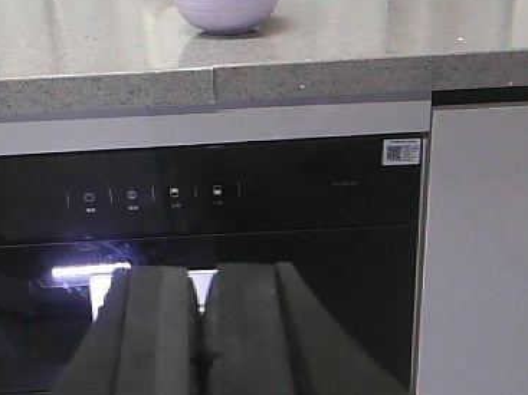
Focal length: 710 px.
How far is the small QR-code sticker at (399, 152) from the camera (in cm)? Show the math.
Physical size: about 4.0 cm
Endpoints: (383, 152), (420, 152)
Size in pixels = 420 - 383 = 37 px
Distance = focal length * physical size / size in pixels = 710 * 4.0 / 37 = 76.8 cm
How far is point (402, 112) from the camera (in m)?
0.750
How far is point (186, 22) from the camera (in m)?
0.924
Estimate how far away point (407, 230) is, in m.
0.800
